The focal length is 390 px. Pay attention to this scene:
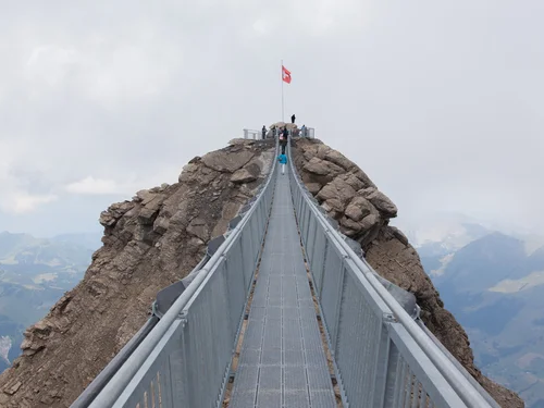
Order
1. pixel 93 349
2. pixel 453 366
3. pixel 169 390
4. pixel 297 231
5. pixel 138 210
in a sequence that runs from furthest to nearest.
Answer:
pixel 138 210, pixel 93 349, pixel 297 231, pixel 169 390, pixel 453 366

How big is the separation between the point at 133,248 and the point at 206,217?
5471 mm

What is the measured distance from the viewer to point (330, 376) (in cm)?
540

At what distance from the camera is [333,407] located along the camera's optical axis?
4765 mm

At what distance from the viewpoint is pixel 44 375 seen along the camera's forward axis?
66.1 feet

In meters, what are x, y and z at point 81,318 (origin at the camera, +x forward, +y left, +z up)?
(23.32, 11.37, -6.81)

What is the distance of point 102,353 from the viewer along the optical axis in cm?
1985

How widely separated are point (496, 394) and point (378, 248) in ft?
30.7

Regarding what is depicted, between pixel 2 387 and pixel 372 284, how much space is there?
2416 centimetres

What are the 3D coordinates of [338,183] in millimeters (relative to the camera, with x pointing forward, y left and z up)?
(24528, -4283, 1323)

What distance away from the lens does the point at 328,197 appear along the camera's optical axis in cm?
2316

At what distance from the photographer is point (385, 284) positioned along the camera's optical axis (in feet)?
14.0

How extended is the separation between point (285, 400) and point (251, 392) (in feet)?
1.55

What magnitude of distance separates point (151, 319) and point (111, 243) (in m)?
27.7

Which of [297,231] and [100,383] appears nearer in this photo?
[100,383]

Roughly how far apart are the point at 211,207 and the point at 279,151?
393 inches

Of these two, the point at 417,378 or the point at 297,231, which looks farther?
the point at 297,231

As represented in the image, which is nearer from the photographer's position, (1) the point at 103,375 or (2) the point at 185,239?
(1) the point at 103,375

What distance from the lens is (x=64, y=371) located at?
65.4ft

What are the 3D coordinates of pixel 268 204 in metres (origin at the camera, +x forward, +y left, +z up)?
(18.53, 0.18, 0.00)

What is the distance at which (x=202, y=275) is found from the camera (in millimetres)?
4128

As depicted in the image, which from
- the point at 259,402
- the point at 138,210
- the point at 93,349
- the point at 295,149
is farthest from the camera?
the point at 295,149

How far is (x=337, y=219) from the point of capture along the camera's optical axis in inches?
882
